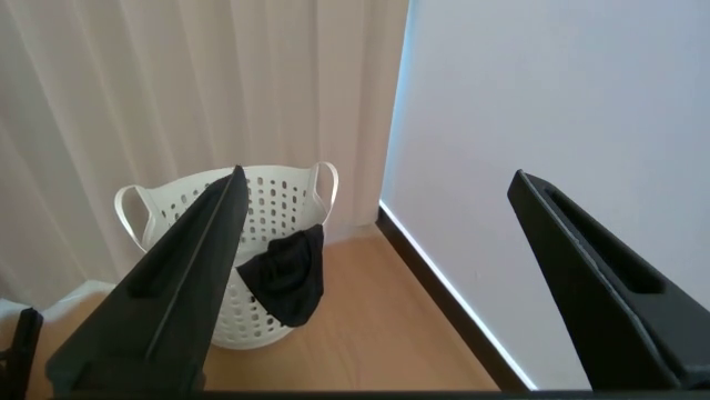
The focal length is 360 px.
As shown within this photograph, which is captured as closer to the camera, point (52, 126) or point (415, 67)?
point (52, 126)

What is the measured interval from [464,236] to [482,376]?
348mm

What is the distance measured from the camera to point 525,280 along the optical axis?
72.9cm

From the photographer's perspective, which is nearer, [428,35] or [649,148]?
[649,148]

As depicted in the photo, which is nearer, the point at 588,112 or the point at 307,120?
the point at 588,112

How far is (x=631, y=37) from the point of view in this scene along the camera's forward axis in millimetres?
480

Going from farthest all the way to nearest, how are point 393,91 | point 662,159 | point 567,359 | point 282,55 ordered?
point 393,91, point 282,55, point 567,359, point 662,159

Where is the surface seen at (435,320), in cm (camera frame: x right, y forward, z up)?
(24.0, 100.0, -34.0)

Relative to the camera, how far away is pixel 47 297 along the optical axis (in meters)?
0.930

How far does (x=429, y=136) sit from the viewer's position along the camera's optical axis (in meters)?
0.936

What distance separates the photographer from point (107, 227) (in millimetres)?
877

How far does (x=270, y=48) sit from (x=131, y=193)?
44.4 centimetres

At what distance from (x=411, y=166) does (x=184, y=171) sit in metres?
0.608

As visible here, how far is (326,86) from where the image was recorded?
2.978 feet

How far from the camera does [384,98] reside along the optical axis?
3.285 ft

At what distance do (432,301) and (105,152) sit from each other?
92.3 cm

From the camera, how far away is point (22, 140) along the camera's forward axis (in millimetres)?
738

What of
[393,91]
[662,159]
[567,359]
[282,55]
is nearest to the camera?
[662,159]

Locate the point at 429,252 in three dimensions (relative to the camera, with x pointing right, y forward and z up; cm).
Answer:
(23.2, 104.2, -15.6)

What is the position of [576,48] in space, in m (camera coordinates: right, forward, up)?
(0.353, 0.551, 0.234)

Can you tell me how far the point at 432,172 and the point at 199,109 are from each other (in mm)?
598

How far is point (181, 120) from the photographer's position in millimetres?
826

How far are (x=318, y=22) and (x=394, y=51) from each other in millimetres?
221
